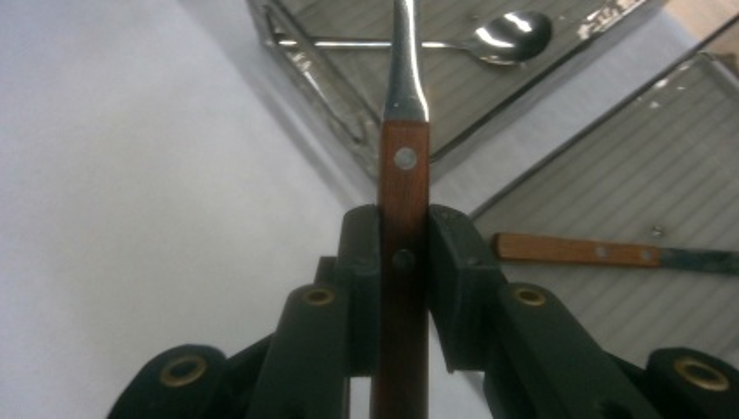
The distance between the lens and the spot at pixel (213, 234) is 22cm.
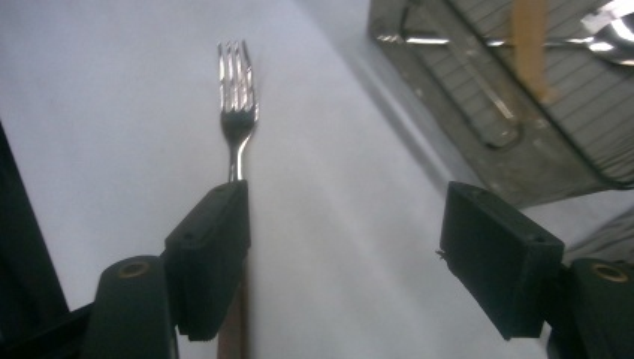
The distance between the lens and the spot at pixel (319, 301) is 18cm.
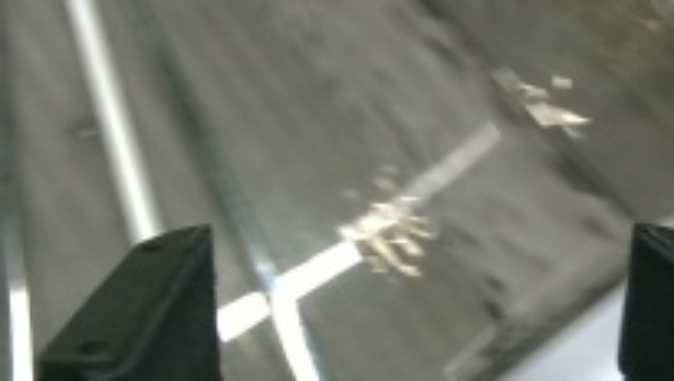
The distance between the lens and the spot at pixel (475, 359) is 21cm.
